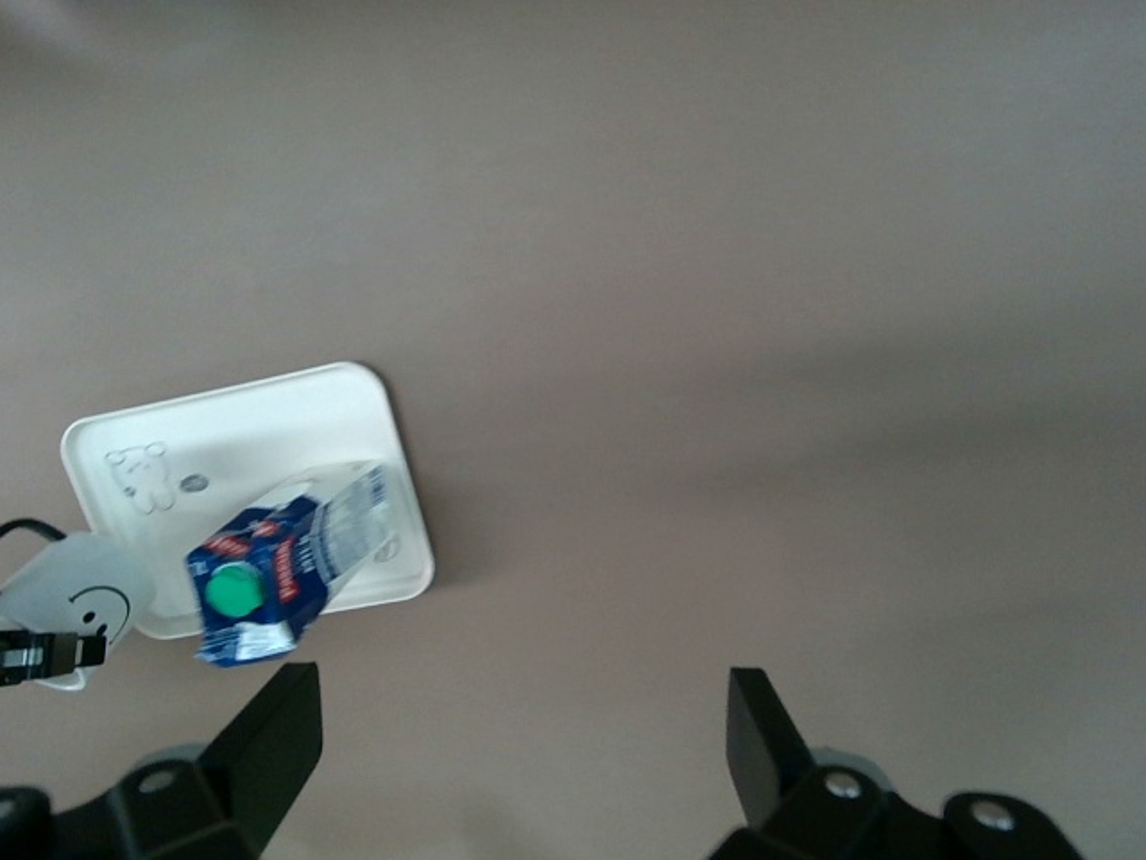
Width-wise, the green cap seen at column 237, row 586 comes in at 1.4 inches.
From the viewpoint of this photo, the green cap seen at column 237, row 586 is 16.9 inches away.
